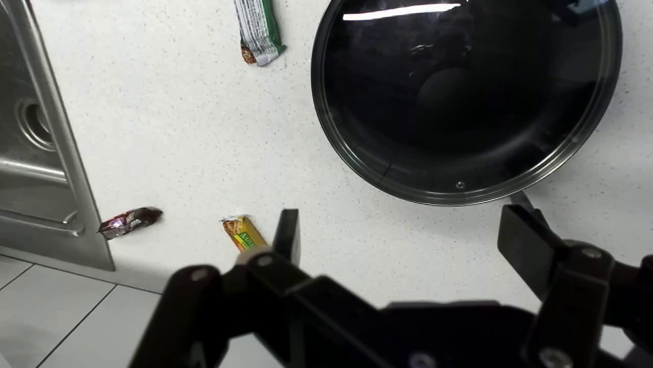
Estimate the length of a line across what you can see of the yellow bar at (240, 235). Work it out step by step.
Physical size ≈ 4.2 cm
Edge pixels: (233, 241), (254, 226)
Apparent size = √((254 - 233)² + (241 - 226)²) = 26 px
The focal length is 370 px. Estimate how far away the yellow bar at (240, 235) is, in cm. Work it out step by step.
Distance from the camera = focal length · physical size / apparent size = 370 · 4.2 / 26 = 59.8 cm
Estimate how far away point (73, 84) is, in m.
0.541
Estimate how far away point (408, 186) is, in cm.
44.1
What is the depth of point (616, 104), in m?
0.395
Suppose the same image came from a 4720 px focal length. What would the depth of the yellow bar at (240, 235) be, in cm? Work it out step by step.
Distance from the camera = focal length · physical size / apparent size = 4720 · 4.2 / 26 = 762.5 cm
